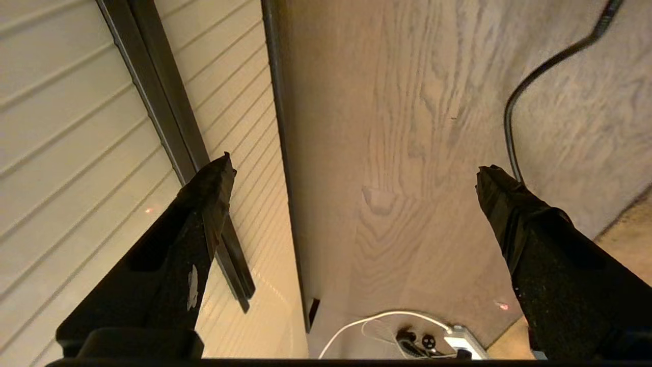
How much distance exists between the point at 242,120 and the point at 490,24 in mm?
263

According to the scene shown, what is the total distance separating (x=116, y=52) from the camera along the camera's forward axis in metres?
0.160

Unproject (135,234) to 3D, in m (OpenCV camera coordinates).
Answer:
(-0.116, 0.031, 0.200)

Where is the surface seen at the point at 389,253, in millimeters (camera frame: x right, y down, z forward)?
(127, 140, 661)

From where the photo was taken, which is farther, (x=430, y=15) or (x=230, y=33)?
(x=430, y=15)

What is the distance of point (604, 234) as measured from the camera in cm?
46.2

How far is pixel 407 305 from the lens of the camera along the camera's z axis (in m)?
0.786

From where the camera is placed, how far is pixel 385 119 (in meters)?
0.448

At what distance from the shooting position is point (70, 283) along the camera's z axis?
16.5 cm

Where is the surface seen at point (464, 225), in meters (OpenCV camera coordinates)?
(0.227, 0.068, 0.540)

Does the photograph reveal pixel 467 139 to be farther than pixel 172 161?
Yes

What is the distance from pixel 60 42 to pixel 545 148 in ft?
1.524

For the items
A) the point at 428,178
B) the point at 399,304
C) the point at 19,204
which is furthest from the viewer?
the point at 399,304

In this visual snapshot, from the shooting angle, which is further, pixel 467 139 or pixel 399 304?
pixel 399 304

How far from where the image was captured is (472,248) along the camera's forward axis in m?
0.574

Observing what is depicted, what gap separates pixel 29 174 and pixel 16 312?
6.3cm

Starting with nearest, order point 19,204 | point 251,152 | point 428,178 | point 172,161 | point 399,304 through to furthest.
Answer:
point 19,204, point 172,161, point 251,152, point 428,178, point 399,304

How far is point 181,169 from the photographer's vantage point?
216 millimetres

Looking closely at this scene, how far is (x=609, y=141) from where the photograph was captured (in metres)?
0.373

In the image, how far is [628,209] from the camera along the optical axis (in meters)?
0.424

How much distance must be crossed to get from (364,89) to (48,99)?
0.345 m

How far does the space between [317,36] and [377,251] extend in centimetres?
42.9
